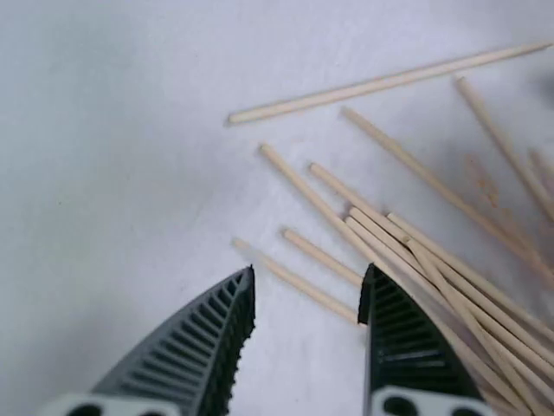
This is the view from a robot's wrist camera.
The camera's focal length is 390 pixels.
[request] At what distance from the camera does point (548, 332) appear?
[reply] 19.8 cm
[request] How far is point (440, 109) located from point (273, 91)?
[reply] 9.5 cm
[request] Estimate the true distance between point (168, 294) and point (382, 217).
[reply] 12.3 cm
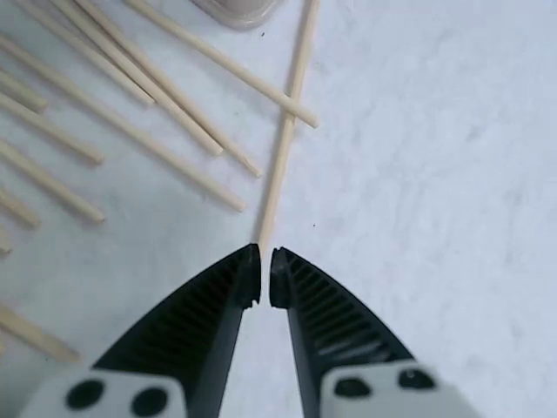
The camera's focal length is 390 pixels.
[request] At what distance from the camera does point (488, 122) appear?
[reply] 21.6 cm
[request] How far is point (114, 45) located from point (488, 122)?
[reply] 19.6 cm
[request] Estimate the true distance between point (165, 238) and point (204, 266).
[reply] 2.1 cm
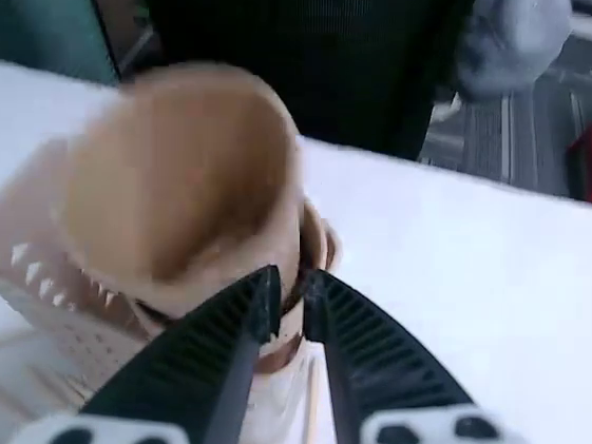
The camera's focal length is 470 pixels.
[request] At what distance from the camera does point (425, 196) appear?
[reply] 40.9 cm
[request] How far is point (48, 126) located from point (328, 420)?
[reply] 34.6 cm
[request] Estimate the true distance between point (328, 298) and point (495, 375).
[reply] 26.2 cm
